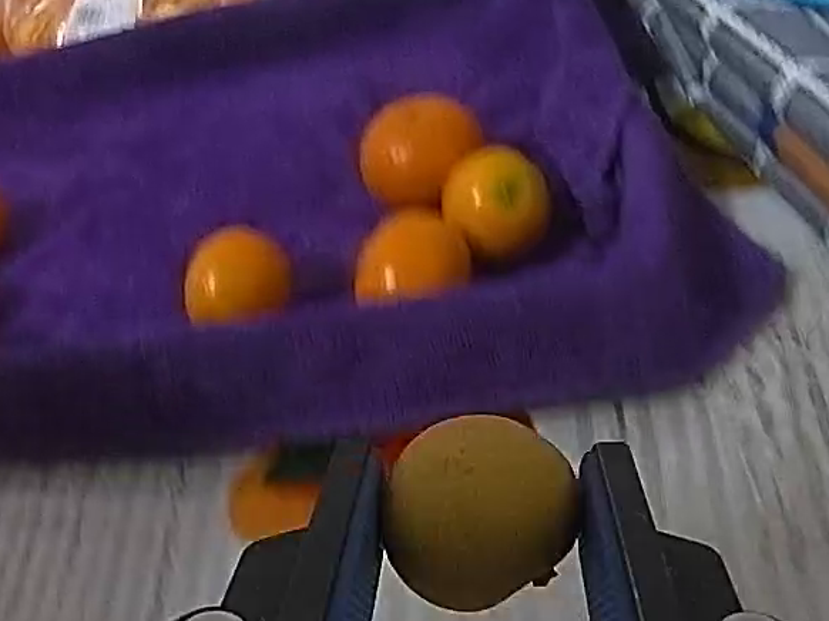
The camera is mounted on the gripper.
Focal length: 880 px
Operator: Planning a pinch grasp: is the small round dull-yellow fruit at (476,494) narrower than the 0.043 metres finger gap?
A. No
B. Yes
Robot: B
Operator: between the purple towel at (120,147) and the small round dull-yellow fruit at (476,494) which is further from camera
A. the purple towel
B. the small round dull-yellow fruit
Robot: A
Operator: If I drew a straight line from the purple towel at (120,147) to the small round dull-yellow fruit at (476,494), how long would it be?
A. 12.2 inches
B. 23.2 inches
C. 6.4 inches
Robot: A
